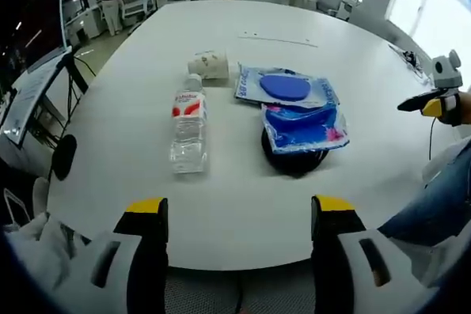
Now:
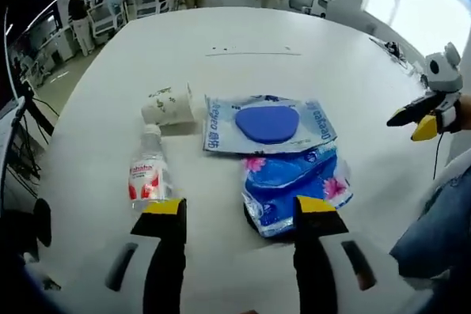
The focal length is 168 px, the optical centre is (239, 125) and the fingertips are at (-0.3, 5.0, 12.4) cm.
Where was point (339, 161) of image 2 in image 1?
[338, 115]
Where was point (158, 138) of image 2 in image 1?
[200, 83]
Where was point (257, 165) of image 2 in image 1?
[275, 110]
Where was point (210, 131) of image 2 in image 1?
[240, 85]
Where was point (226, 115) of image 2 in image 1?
[253, 78]
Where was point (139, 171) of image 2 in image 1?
[185, 98]
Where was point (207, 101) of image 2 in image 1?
[239, 66]
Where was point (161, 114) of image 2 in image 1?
[203, 67]
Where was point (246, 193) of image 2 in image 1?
[266, 120]
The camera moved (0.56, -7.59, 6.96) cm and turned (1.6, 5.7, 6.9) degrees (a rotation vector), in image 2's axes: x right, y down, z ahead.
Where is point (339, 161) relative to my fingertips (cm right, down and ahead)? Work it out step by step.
In image 1: (338, 115)
Lens distortion: too large to triangulate
Depth by eye ~ 19.1 cm
Right of the camera ~ 13.3 cm
Down from the camera ~ 4.9 cm
Offset = (right, down, depth) - fingertips = (13.3, 4.9, 19.1) - (-0.3, 5.0, 12.4) = (13.6, -0.1, 6.7) cm
Would closing now pinch that exact spot? no
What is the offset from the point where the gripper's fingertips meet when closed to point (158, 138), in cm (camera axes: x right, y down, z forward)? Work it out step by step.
In image 1: (200, 83)
Lens distortion: too large to triangulate
Depth by eye ~ 21.6 cm
Right of the camera ~ -11.5 cm
Down from the camera ~ 1.8 cm
Offset = (right, down, depth) - fingertips = (-11.5, 1.8, 21.6) - (-0.3, 5.0, 12.4) = (-11.2, -3.2, 9.2) cm
Would closing now pinch that exact spot? no
